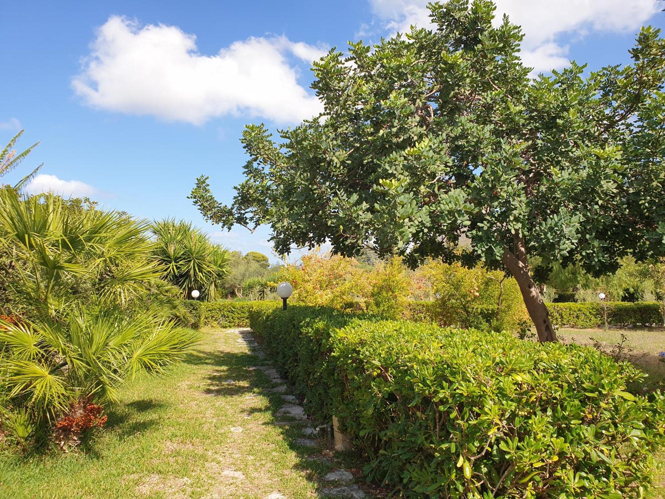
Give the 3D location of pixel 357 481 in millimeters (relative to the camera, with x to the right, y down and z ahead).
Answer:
(228, 2132, 3537)

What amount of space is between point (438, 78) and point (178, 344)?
4.82 meters

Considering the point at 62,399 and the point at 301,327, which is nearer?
the point at 62,399

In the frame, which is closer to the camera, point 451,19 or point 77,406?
point 77,406

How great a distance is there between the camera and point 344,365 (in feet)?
12.3

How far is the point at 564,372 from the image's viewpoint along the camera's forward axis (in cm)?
230

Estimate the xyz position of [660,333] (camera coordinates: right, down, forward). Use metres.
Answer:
(13.88, 3.54, 16.27)

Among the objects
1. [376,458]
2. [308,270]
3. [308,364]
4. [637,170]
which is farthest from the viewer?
[308,270]

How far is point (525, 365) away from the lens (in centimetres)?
237

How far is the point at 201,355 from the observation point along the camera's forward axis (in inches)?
423

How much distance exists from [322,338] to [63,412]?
2.78 m

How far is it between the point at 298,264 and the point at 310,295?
210cm

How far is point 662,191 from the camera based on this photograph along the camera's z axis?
449cm

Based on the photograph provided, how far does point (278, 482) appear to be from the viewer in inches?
141

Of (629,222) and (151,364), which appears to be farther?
(629,222)

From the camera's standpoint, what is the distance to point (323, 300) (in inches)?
468

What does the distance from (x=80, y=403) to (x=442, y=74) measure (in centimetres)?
576

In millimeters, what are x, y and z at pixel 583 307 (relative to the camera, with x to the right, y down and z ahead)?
(12403, 2872, 19047)

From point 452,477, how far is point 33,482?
365cm

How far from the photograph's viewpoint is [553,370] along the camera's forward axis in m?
2.38

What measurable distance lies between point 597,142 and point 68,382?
7.13m

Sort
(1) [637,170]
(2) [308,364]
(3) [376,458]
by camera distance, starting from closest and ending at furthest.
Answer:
(3) [376,458] < (1) [637,170] < (2) [308,364]

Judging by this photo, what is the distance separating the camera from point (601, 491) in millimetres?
2041
